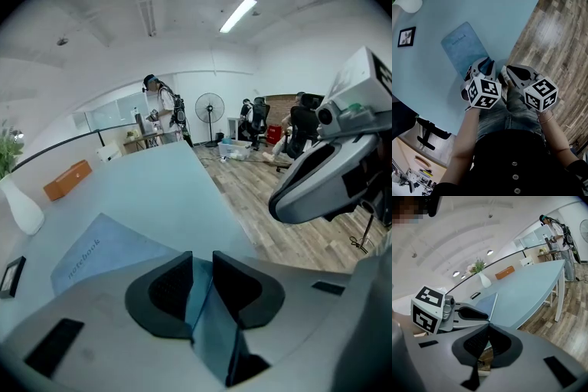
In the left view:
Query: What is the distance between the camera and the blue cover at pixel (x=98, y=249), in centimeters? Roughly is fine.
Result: 12 cm.
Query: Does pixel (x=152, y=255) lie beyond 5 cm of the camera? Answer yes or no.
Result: Yes.
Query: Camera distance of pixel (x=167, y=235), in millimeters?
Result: 148 mm.
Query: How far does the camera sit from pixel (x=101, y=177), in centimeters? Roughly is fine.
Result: 39 cm.
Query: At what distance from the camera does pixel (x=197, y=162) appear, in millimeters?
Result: 337 mm.
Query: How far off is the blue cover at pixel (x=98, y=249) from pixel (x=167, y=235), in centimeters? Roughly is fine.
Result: 10 cm.
